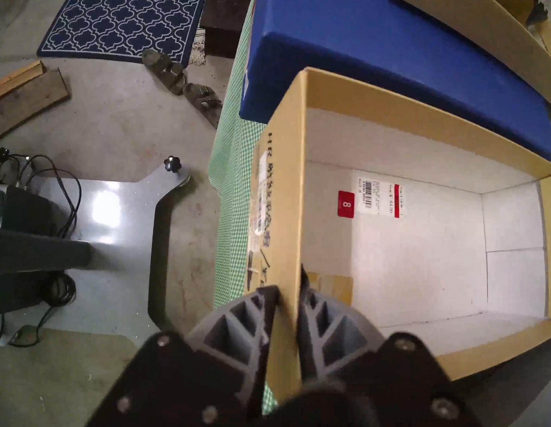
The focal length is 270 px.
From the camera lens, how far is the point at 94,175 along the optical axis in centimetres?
99.0

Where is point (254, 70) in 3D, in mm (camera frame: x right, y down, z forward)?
(-12, -81, 146)

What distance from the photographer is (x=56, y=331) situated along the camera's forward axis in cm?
87.1

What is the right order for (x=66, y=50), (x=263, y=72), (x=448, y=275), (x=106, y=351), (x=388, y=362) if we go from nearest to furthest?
(x=388, y=362)
(x=263, y=72)
(x=448, y=275)
(x=106, y=351)
(x=66, y=50)

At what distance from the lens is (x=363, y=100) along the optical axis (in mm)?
141

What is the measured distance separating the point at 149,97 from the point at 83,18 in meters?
0.61

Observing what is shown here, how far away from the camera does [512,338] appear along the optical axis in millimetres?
181

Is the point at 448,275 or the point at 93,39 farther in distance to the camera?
the point at 93,39

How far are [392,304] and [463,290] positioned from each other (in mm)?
98

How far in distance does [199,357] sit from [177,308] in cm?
104.1

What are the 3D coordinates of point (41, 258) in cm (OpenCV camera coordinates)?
(-59.4, 11.2, 58.9)

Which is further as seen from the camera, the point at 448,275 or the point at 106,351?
the point at 106,351

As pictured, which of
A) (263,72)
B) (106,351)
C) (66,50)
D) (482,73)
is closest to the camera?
(263,72)

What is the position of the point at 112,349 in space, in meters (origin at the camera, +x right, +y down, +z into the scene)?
(-0.624, 0.517, 0.913)

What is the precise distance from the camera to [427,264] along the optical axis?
0.785 feet

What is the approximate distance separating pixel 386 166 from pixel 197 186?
95.0 cm

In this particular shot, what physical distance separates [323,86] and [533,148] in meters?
0.21

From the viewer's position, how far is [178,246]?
1.02m

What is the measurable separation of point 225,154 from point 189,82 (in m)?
0.57

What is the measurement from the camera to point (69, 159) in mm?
975

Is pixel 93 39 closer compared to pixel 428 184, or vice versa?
pixel 428 184

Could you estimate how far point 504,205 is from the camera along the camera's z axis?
9.89 inches

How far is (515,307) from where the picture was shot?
0.23 m
